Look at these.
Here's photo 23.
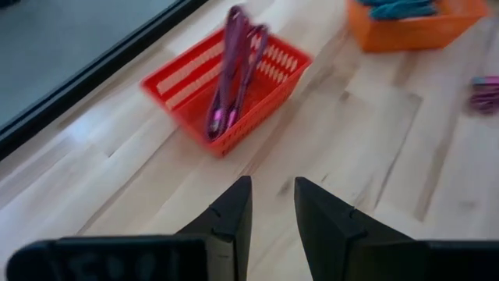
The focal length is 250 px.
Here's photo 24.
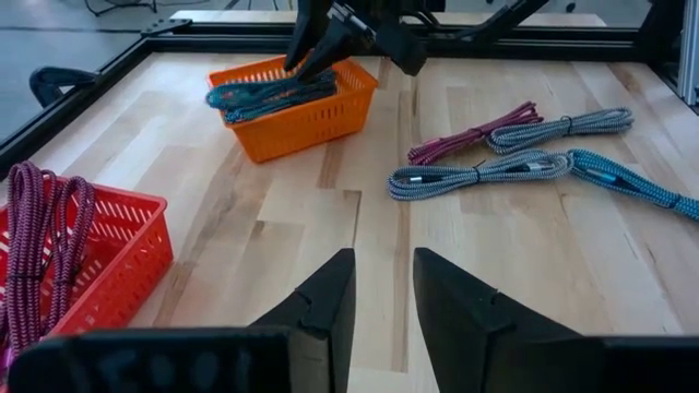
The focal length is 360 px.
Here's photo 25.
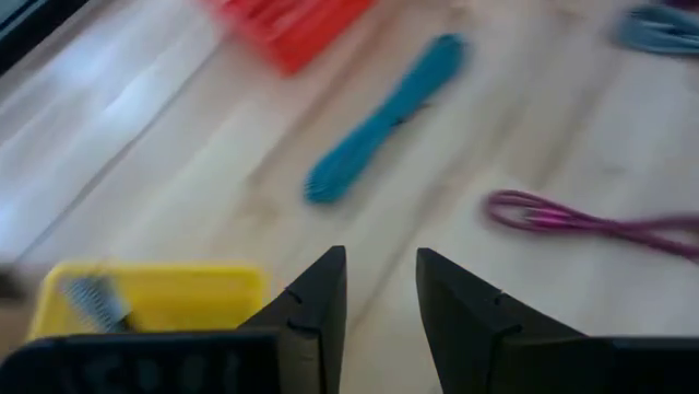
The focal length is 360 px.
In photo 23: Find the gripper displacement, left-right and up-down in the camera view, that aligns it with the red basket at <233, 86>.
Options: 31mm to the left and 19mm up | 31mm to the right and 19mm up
31mm to the left and 19mm up
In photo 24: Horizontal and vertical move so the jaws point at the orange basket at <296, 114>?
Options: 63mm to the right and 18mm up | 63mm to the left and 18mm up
63mm to the left and 18mm up
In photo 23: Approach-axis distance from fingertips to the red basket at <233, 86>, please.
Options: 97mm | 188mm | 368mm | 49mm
188mm
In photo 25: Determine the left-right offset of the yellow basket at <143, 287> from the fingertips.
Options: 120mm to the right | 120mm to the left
120mm to the left
